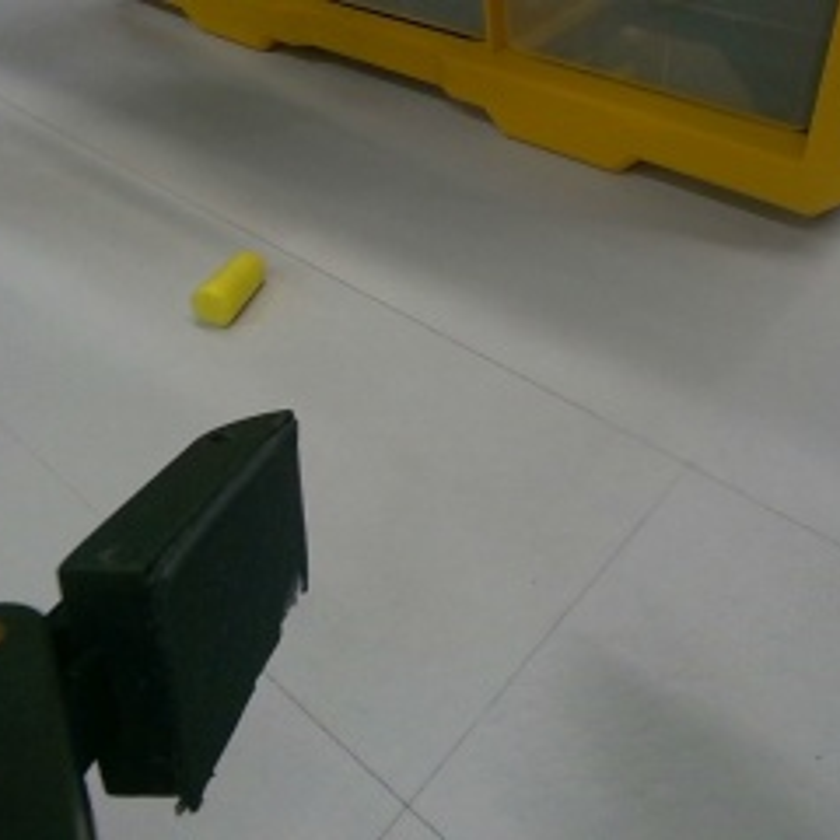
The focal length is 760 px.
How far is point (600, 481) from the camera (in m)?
0.175
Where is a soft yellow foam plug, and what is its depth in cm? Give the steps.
Location: (218, 299)
Endpoints: (200, 319), (262, 257)
Apparent size = sqrt((262 - 200)**2 + (319 - 257)**2) = 88 px
Physical size ~ 2.6 cm
Distance = focal length * physical size / apparent size = 760 * 2.6 / 88 = 22.5 cm
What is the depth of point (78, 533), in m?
0.173
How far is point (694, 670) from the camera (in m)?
0.144
